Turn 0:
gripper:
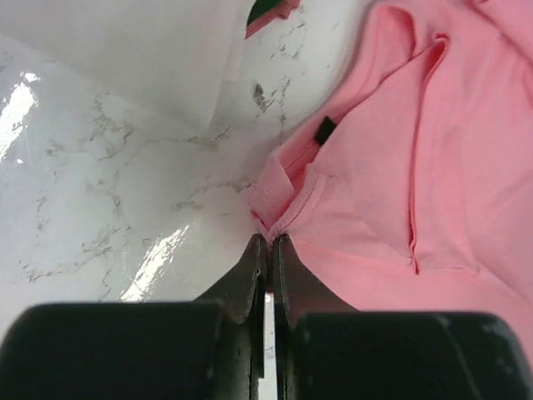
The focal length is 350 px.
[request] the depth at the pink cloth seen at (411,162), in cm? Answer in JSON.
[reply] {"estimate_cm": 22.3}
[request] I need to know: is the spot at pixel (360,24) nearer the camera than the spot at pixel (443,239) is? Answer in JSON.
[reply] {"estimate": true}
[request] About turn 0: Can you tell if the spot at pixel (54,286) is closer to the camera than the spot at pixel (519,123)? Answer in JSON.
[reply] {"estimate": true}
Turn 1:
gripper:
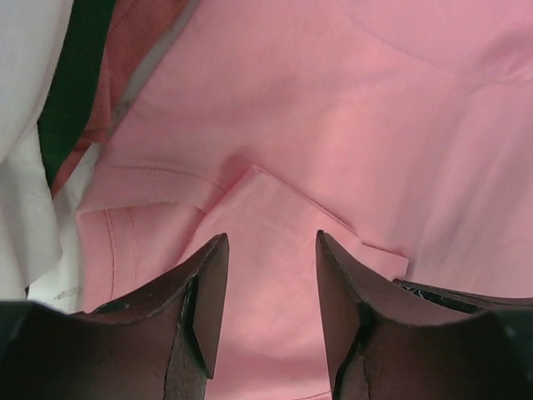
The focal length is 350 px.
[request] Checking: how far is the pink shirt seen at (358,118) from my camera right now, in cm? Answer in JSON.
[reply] {"estimate_cm": 19.7}
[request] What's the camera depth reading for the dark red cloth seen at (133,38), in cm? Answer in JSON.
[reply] {"estimate_cm": 13.3}
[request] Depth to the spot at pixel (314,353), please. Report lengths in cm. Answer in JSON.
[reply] {"estimate_cm": 24.9}
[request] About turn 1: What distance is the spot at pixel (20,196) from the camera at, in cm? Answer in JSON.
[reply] {"estimate_cm": 11.6}
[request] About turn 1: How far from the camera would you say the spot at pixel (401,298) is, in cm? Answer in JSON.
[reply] {"estimate_cm": 8.0}
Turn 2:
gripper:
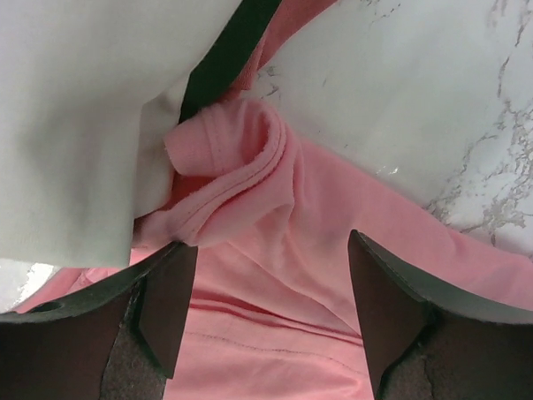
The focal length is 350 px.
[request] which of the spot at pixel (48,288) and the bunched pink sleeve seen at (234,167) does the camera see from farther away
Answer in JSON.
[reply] {"estimate": "spot at pixel (48,288)"}
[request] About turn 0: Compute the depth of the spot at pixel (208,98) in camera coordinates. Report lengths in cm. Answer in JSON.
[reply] {"estimate_cm": 13.5}
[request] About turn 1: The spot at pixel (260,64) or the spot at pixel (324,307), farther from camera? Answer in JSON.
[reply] {"estimate": "spot at pixel (260,64)"}
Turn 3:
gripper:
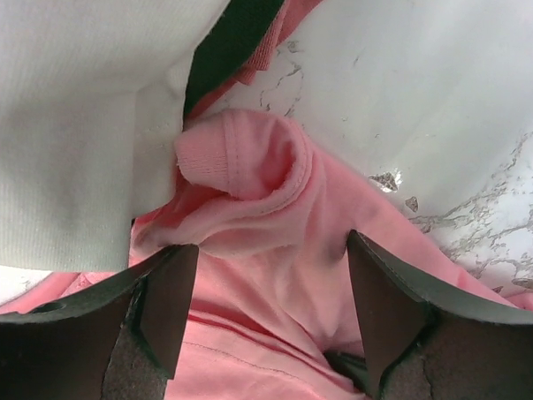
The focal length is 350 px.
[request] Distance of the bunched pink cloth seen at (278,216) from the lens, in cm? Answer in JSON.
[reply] {"estimate_cm": 13.2}
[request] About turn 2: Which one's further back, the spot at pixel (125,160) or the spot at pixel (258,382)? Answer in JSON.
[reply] {"estimate": "spot at pixel (258,382)"}
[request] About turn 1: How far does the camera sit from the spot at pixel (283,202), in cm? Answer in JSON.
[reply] {"estimate_cm": 19.3}
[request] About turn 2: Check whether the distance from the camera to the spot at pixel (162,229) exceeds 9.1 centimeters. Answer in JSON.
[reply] {"estimate": true}
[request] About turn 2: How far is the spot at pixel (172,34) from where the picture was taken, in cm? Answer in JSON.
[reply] {"estimate_cm": 8.3}
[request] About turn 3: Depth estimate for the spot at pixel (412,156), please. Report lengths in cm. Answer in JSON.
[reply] {"estimate_cm": 14.4}
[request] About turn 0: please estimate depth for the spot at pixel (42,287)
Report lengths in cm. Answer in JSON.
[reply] {"estimate_cm": 16.1}
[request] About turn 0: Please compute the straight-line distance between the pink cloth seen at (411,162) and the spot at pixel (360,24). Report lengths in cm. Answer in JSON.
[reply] {"estimate_cm": 9.0}
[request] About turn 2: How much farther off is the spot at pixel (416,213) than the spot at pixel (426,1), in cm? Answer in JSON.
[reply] {"estimate_cm": 3.6}
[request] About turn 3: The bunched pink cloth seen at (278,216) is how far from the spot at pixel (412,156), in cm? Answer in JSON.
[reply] {"estimate_cm": 6.3}
